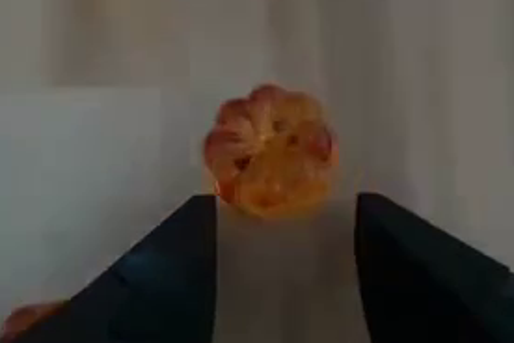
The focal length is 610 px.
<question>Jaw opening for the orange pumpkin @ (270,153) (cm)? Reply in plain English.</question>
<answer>I'd estimate 2.4 cm.</answer>
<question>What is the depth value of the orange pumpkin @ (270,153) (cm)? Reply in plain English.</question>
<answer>It's about 10.7 cm away.</answer>
